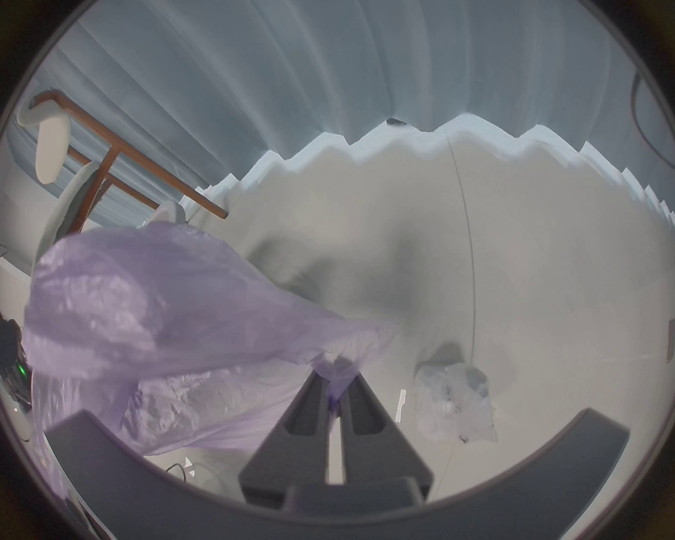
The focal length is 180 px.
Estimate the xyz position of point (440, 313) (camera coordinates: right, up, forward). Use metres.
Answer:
(0.142, -0.057, 0.223)

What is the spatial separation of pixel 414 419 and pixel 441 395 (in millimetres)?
70

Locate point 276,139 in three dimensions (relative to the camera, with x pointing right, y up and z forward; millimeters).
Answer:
(-154, 343, 394)

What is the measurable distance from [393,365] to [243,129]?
688mm

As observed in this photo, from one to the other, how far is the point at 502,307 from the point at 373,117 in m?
0.446

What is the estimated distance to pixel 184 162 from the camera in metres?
0.469

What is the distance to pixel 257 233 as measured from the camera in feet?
1.370

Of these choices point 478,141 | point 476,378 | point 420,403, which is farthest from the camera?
point 478,141

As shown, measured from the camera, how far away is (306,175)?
0.427 metres

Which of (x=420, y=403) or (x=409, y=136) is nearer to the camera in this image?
(x=420, y=403)

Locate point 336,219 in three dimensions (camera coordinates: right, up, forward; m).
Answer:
(0.000, 0.101, 0.342)

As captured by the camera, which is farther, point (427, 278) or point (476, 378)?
point (427, 278)

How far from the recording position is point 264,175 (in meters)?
0.508

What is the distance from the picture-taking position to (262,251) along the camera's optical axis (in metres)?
0.389

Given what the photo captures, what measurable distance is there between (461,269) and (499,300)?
0.070 metres

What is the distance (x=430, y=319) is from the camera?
0.743ft

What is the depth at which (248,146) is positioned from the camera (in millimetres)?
470

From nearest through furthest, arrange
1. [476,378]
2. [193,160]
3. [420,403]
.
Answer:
[476,378] → [420,403] → [193,160]

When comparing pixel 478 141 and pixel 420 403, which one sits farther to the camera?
pixel 478 141

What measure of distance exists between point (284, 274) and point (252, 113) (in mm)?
389

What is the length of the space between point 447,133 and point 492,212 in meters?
0.233

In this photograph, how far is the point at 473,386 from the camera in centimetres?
12.7

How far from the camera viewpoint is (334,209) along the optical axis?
35.3 cm
